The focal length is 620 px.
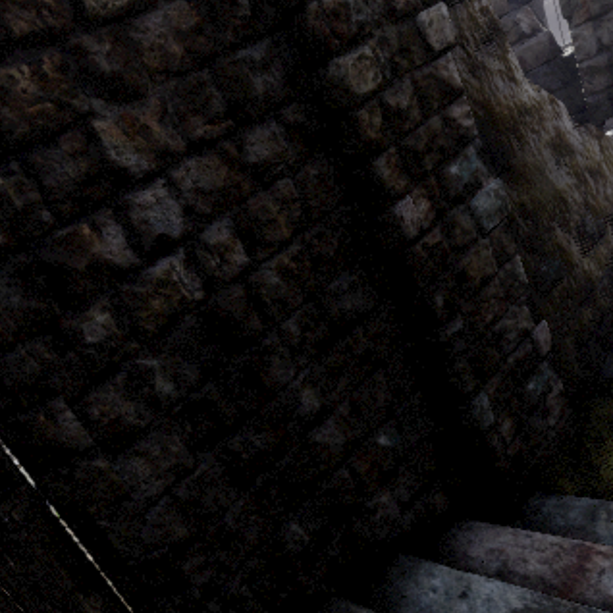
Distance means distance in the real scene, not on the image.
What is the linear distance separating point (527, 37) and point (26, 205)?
27.5 ft

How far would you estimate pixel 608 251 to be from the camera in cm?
726

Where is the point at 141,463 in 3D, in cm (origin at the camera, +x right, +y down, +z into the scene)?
(-102, 99, 374)

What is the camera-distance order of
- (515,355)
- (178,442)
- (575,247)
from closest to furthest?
(178,442)
(515,355)
(575,247)

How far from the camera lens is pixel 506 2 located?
9.60 metres

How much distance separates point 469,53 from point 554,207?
1.83 metres

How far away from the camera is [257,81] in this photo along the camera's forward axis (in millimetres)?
4461

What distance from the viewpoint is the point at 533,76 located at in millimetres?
9737

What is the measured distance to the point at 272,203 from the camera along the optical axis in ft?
14.7

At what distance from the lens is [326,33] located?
14.7 ft

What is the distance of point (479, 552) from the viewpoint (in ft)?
16.3

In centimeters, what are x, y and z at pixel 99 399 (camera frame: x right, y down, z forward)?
(-122, 57, 361)

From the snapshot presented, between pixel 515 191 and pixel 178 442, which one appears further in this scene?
pixel 515 191

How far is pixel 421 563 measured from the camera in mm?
4791

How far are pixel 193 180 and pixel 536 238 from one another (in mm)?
3895

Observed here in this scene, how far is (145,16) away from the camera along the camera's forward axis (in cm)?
398

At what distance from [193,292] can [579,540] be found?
11.4 ft

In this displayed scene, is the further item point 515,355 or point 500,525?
point 515,355

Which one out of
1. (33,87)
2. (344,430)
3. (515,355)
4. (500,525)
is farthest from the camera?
(515,355)

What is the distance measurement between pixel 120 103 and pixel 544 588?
4.38 meters

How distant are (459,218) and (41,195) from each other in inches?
127

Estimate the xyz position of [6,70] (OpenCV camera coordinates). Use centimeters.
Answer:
(-156, -120, 345)

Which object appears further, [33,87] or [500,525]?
[500,525]
